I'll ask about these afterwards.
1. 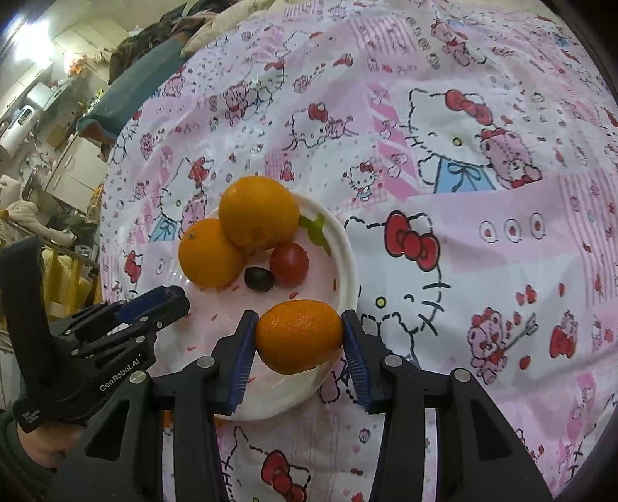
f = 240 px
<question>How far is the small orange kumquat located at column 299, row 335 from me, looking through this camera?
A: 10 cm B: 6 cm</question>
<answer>A</answer>
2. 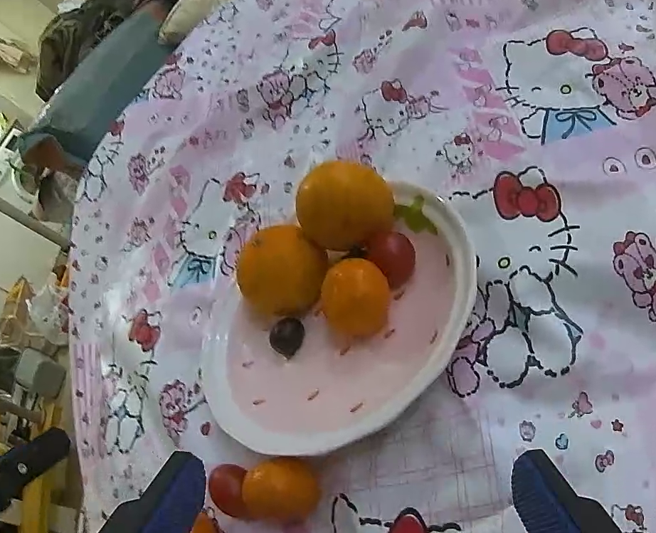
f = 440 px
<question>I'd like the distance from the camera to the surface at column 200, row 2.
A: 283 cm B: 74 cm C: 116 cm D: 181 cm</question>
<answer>B</answer>
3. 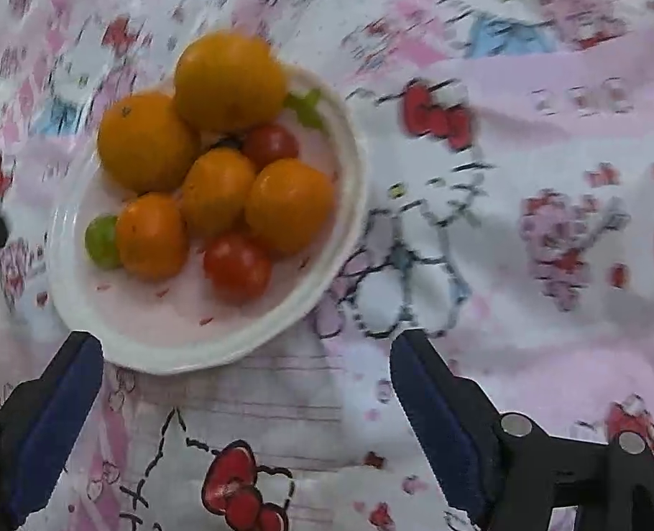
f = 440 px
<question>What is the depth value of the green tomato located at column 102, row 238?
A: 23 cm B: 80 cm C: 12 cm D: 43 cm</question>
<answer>A</answer>
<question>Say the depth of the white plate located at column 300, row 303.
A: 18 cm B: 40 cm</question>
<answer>A</answer>
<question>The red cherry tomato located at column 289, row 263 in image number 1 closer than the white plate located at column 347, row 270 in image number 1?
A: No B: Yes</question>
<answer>A</answer>
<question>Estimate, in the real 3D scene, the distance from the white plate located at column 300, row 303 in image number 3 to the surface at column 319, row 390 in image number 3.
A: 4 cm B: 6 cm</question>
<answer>A</answer>
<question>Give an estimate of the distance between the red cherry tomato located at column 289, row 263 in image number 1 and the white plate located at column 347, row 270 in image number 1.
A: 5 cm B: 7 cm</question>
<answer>A</answer>
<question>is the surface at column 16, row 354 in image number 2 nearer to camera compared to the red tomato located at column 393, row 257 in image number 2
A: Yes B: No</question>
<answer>B</answer>
